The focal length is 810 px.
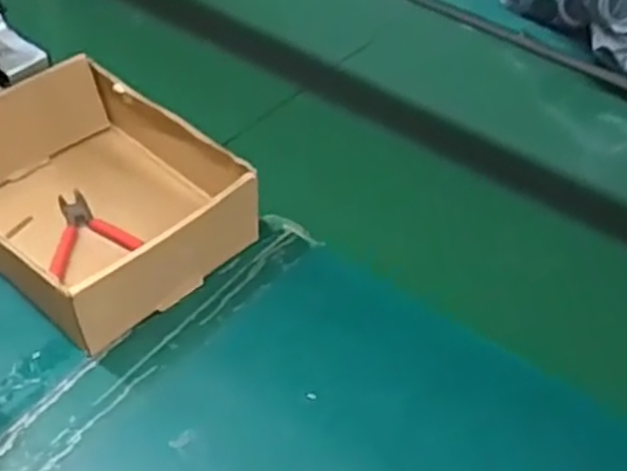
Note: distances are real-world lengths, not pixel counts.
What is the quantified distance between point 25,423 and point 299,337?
0.198 meters

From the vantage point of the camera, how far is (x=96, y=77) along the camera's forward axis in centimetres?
71.2

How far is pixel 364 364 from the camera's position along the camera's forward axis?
56.7 centimetres

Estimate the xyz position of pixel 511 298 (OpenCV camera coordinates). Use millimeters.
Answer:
(166, 56, 674)

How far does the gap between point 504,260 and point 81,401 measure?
0.358 metres

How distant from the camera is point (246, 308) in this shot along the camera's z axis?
23.99 inches

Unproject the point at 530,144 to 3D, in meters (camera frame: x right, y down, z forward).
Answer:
(0.277, -0.109, 1.048)

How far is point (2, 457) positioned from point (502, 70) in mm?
743

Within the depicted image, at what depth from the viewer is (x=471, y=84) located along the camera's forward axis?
3.522 ft

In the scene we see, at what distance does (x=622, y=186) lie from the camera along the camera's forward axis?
0.980 metres

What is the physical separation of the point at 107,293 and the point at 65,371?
6.7 cm

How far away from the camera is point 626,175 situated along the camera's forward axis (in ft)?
3.168

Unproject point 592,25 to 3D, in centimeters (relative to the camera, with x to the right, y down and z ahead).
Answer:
(29.7, -21.7, 89.1)

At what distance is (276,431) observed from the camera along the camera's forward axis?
0.541m

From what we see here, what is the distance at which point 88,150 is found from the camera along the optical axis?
724 mm

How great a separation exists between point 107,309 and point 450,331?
0.241m

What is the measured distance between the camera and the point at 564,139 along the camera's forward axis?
99.7 centimetres
